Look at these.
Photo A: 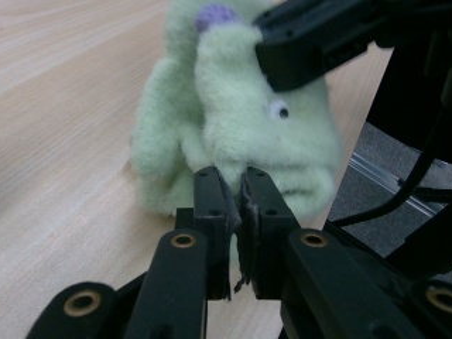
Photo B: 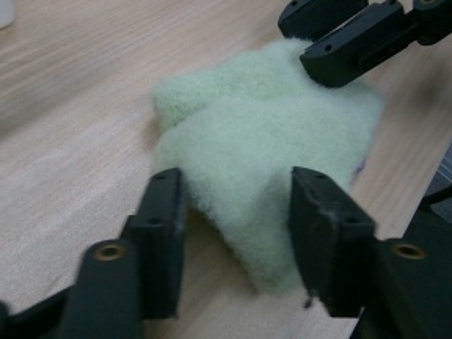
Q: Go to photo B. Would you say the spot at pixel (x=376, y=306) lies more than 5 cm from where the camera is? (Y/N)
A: Y
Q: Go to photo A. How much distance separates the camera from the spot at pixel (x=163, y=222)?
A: Approximately 15.2 cm.
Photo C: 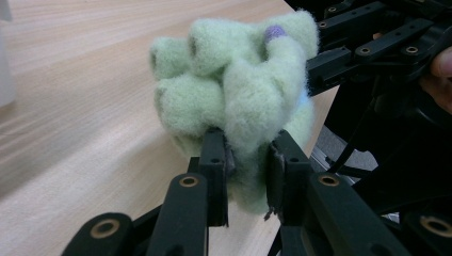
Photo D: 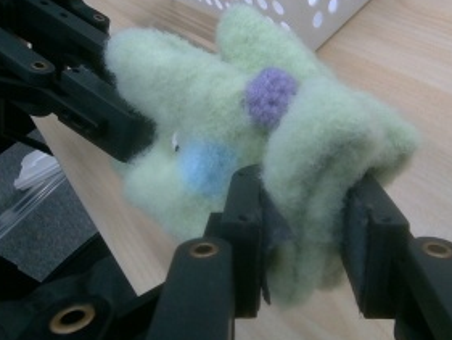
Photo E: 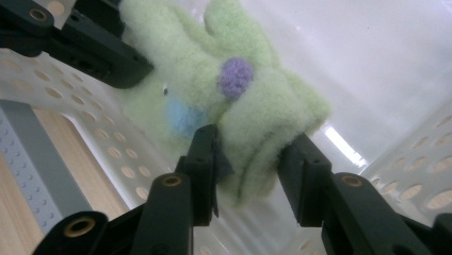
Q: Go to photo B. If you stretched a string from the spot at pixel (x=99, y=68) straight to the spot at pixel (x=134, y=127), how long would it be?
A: Around 3.2 cm, point to point.
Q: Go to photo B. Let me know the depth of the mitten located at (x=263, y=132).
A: 10.0 cm from the camera.
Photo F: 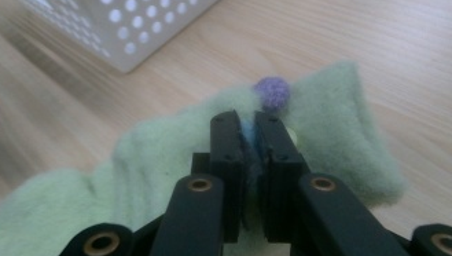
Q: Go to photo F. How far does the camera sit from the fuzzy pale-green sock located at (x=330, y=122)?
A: Around 11.9 cm.
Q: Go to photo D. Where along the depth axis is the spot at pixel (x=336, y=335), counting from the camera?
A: Looks like 13.9 cm.
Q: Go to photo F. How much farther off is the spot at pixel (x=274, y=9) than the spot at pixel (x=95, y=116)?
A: The spot at pixel (x=274, y=9) is farther by 5.0 cm.
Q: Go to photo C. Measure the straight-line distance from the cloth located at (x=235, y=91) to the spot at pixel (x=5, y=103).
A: About 12.6 cm.
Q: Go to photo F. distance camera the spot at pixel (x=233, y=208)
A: Looks like 7.5 cm.
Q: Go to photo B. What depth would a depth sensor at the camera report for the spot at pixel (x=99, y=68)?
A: Roughly 13.8 cm.
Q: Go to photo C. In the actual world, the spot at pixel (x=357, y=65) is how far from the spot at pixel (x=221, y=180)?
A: My estimate is 11.5 cm.
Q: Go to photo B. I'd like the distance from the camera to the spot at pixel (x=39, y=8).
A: It's about 14.3 cm away.
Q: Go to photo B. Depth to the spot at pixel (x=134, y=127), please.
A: 13.0 cm.
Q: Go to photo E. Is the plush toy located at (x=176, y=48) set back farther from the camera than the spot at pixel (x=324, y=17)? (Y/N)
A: N
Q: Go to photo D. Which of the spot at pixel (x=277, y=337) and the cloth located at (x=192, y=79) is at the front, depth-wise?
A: It looks like the cloth located at (x=192, y=79) is nearer.
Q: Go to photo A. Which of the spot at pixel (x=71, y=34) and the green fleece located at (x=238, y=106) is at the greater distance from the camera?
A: The more distant is the spot at pixel (x=71, y=34).
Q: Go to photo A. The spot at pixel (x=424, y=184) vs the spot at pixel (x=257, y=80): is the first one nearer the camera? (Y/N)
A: N
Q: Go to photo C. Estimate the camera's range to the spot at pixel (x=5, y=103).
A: Depth: 12.1 cm.
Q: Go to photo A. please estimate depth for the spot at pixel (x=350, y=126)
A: That's 25.3 cm.
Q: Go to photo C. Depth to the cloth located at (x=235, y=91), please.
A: Somewhere near 8.3 cm.
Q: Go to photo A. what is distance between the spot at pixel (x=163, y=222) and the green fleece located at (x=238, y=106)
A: Looks like 7.2 cm.
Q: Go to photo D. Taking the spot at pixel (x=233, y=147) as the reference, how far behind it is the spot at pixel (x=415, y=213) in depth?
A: I'd say 5.9 cm.
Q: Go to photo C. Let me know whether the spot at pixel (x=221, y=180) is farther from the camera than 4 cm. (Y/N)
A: Y
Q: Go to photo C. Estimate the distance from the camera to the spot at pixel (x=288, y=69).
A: Roughly 8.5 cm.
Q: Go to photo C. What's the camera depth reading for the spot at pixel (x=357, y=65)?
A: That's 13.7 cm.
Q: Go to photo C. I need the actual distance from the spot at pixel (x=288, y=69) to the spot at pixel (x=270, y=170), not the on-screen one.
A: 3.8 cm or so.
